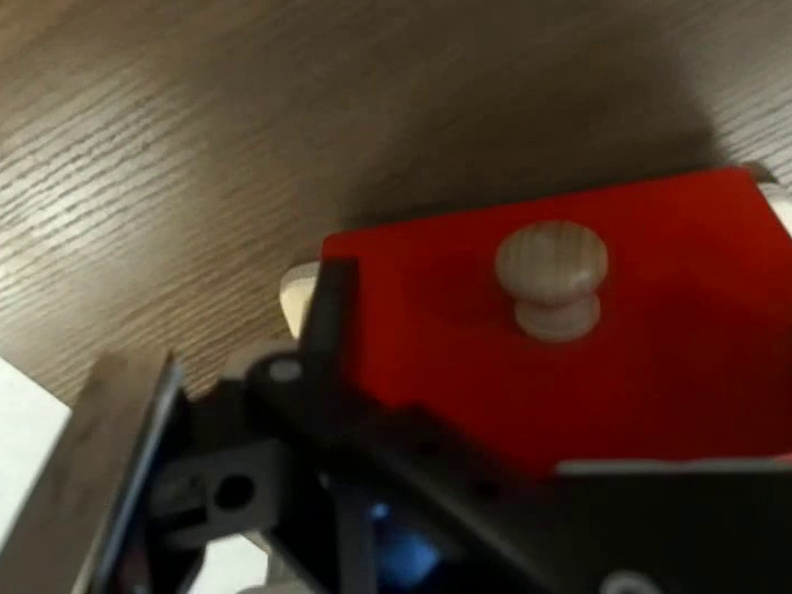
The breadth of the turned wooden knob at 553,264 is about 2 cm.
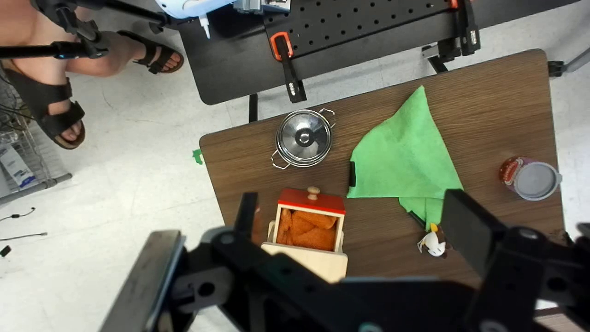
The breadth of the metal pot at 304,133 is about 10 cm.
